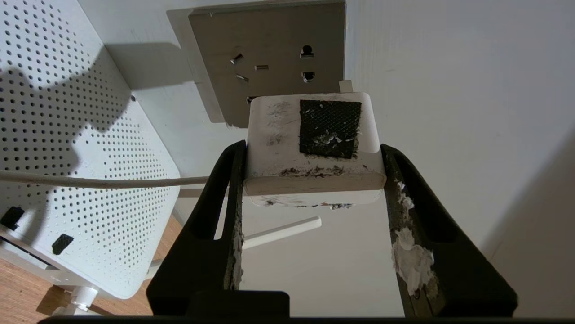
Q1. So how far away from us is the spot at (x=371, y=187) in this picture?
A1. 11.3 cm.

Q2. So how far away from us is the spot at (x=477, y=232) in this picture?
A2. 34.6 cm.

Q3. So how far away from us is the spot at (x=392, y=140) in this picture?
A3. 25.1 cm.

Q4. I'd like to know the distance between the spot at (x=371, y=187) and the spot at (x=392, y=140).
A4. 15.3 cm.

